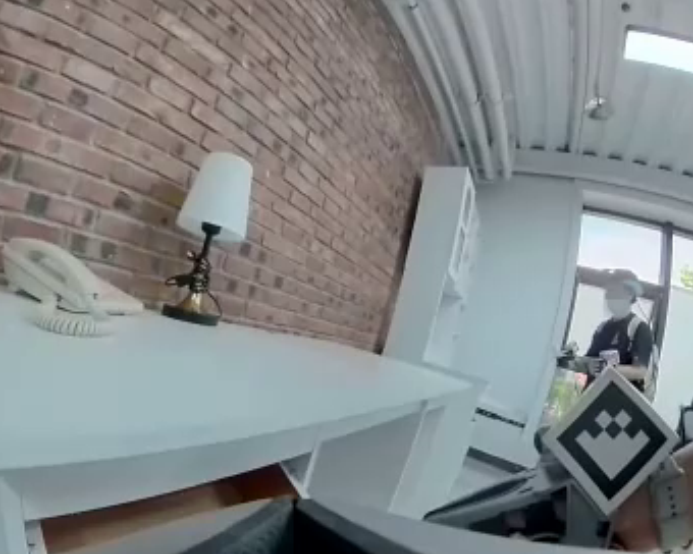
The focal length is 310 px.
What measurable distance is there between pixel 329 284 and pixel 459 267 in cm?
106.0

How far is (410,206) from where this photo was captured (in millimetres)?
1978

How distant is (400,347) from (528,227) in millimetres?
1902

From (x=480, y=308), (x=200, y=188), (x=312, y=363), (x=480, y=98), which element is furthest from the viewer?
(x=480, y=308)

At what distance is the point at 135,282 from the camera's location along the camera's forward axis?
609 millimetres

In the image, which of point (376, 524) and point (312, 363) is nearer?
point (376, 524)

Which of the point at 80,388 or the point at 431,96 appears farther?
the point at 431,96

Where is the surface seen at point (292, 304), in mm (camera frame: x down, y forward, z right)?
(97, 1111, -195)

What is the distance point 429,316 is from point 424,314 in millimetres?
25

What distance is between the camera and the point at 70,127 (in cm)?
45.9

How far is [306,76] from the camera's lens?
103.9 centimetres

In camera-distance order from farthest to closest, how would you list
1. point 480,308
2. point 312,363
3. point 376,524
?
1. point 480,308
2. point 312,363
3. point 376,524

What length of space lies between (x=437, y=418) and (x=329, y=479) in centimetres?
44.1

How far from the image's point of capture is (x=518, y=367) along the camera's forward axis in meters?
2.461

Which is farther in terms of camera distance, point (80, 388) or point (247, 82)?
point (247, 82)

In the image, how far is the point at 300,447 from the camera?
303mm

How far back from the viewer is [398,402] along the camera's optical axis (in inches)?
14.69

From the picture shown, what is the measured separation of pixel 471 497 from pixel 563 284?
2.931 metres

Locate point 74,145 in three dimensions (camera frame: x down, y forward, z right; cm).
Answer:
(-29.9, 47.1, -51.7)

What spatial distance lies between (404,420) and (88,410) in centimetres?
78.7

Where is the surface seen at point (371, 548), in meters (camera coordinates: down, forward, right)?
(0.069, 0.060, 0.010)

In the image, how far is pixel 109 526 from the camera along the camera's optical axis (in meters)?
0.186

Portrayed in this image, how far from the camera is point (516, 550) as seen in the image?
56 mm
